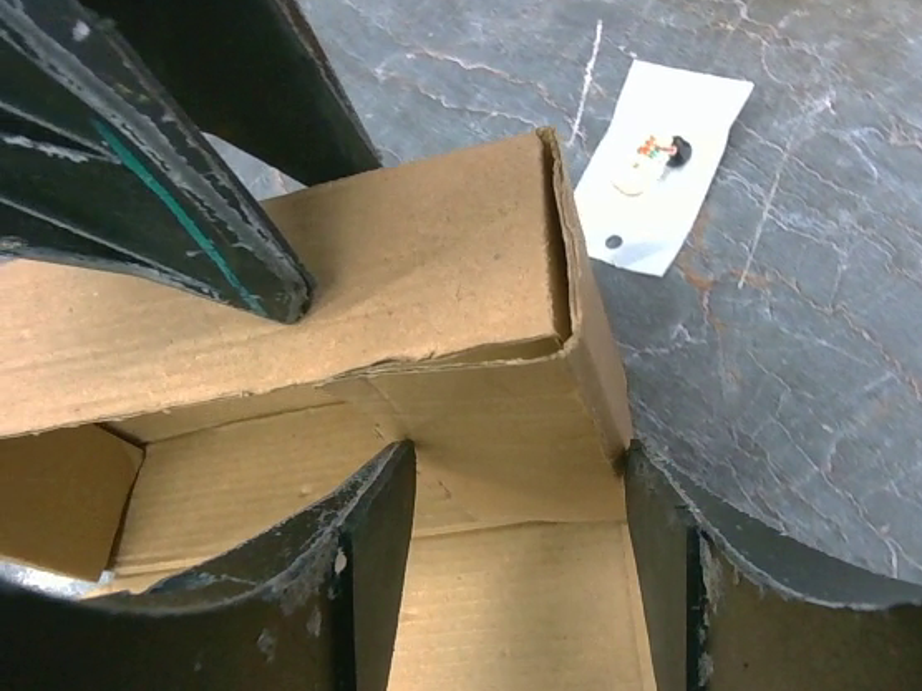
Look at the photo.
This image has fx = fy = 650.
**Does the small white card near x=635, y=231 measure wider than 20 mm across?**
yep

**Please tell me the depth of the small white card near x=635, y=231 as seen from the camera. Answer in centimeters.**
Estimated at 22.1 cm.

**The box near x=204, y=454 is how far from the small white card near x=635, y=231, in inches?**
Just about 6.5 in.

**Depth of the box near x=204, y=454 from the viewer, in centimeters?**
Roughly 21.7 cm.

